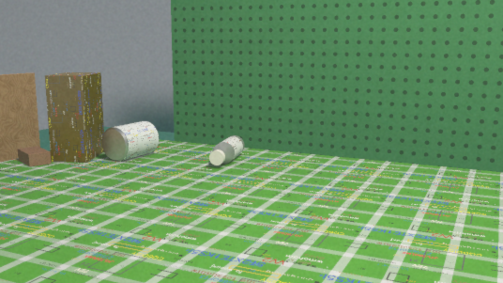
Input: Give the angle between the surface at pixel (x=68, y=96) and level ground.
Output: 90 deg
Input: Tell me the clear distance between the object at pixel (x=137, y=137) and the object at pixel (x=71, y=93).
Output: 0.9 in
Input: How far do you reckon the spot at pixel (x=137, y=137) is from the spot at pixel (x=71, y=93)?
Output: 6.3 in
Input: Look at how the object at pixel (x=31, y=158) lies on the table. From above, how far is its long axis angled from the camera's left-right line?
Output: 51 deg
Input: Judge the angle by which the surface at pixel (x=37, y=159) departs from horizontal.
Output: 90 deg
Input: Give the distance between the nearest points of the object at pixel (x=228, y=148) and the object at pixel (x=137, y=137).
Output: 5.7 in
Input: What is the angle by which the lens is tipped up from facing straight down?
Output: 79 deg
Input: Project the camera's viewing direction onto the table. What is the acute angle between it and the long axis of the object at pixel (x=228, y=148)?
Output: 14 deg
